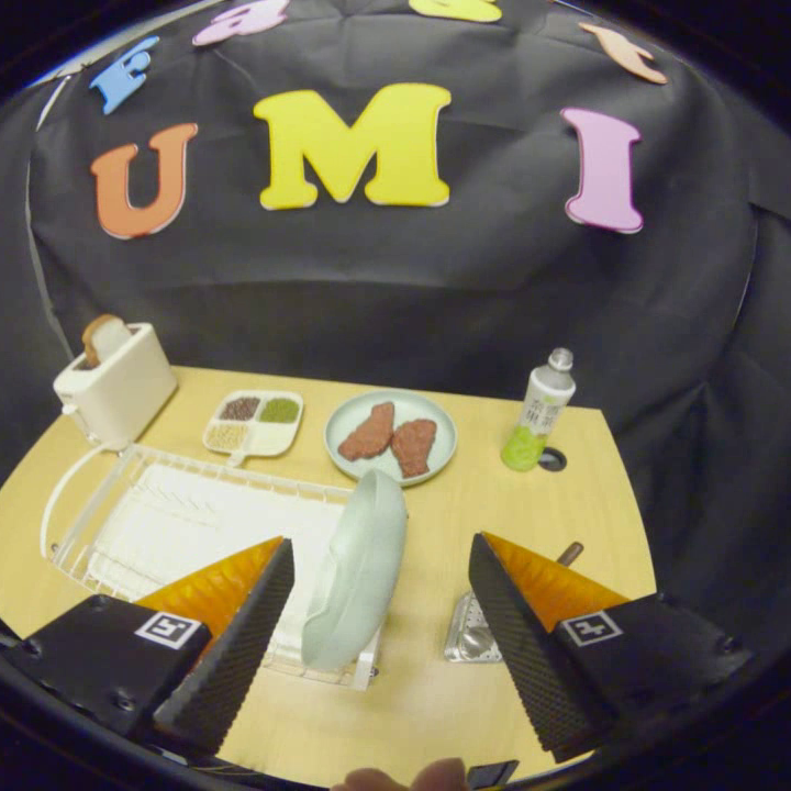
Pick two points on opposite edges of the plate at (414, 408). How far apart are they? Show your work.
Physical span ≈ 21.0 cm
Edge pixels: (325, 426), (455, 446)
Span in the image = √((455 - 325)² + (446 - 426)²) = 132 px
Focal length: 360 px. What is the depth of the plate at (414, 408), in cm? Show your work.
Depth = focal length · physical span / span in the image = 360 · 21.0 / 132 = 57.3 cm
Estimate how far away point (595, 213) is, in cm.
47.5
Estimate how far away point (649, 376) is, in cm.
67.2
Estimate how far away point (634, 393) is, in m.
0.715
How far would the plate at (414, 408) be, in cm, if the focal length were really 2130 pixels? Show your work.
Depth = focal length · physical span / span in the image = 2130 · 21.0 / 132 = 338.9 cm
